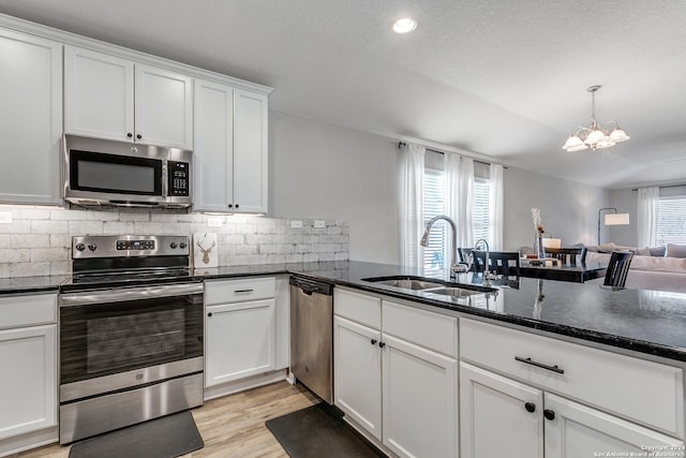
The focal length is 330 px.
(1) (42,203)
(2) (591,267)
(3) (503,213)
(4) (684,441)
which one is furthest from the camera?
(3) (503,213)

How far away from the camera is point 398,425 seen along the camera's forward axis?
1.65m

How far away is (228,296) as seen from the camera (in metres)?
2.43

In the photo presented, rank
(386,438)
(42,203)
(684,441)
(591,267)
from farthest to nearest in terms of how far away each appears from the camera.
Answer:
(591,267)
(42,203)
(386,438)
(684,441)

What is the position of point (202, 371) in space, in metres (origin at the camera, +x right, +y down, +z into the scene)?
(-0.99, 1.00, 2.33)

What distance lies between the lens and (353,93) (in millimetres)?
3076

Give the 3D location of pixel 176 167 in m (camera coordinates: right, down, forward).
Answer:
(-1.20, -0.44, 2.41)

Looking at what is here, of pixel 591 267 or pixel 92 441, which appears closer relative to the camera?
pixel 92 441

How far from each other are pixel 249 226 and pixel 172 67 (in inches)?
54.2

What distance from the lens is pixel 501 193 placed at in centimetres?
559

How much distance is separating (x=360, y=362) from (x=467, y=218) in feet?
12.2

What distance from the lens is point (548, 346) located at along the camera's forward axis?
1.09m

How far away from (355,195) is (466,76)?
1.65 m

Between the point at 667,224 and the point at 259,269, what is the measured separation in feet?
34.6

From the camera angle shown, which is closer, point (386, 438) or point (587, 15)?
point (386, 438)

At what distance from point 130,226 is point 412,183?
3.13m

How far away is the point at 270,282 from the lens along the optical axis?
2631mm

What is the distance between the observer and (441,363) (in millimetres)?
1431

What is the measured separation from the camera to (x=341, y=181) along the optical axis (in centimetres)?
376

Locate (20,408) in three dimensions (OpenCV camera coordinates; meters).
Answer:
(-1.75, 0.97, 1.81)

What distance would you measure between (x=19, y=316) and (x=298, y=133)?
2560 mm

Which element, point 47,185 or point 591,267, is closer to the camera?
point 47,185

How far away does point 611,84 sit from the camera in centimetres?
305
